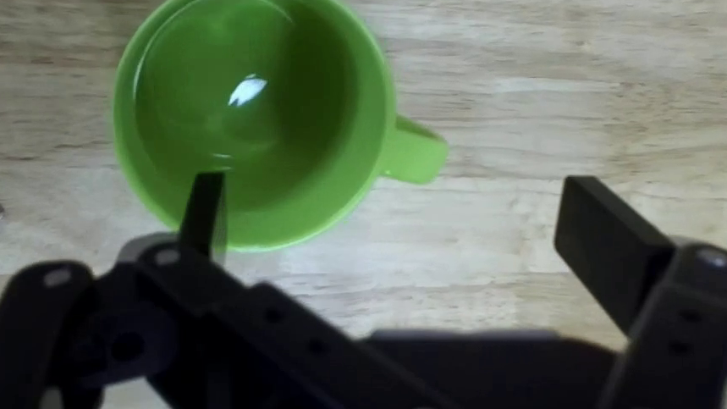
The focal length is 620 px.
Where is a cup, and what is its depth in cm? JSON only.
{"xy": [259, 111], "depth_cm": 27.3}
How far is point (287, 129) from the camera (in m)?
0.27
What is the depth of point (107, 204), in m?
0.28
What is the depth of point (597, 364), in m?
0.09
